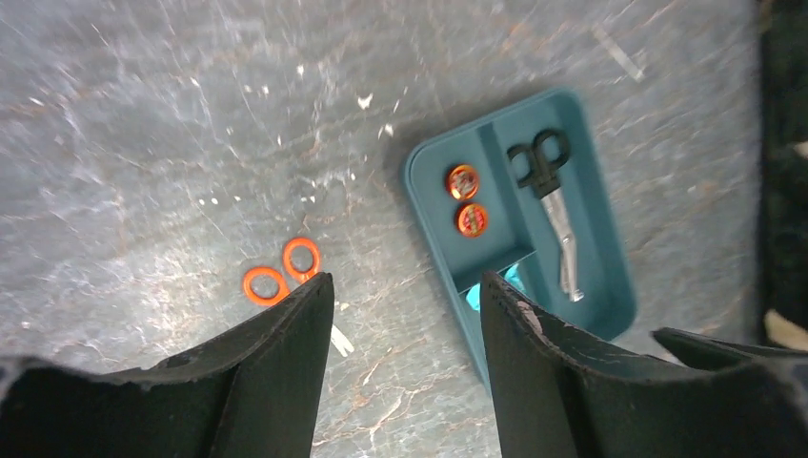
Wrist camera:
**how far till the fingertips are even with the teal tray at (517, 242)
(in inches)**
4.8 in more.

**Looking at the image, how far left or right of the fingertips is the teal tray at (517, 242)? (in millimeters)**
Roughly 89 mm right for the teal tray at (517, 242).

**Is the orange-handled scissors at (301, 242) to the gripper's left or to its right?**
The orange-handled scissors at (301, 242)? left.

